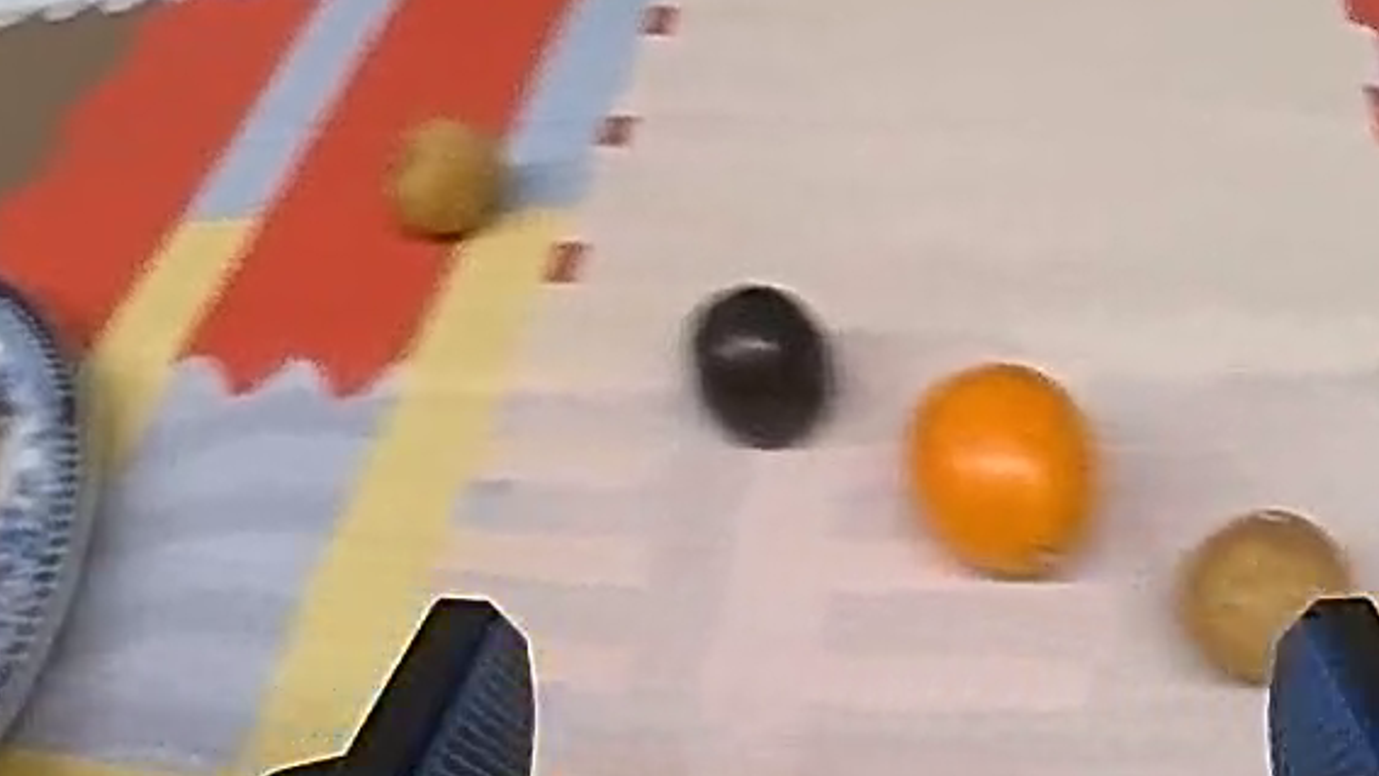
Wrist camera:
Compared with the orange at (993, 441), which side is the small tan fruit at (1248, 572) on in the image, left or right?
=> right
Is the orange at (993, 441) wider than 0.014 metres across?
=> yes
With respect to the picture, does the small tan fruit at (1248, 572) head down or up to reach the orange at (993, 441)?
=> up
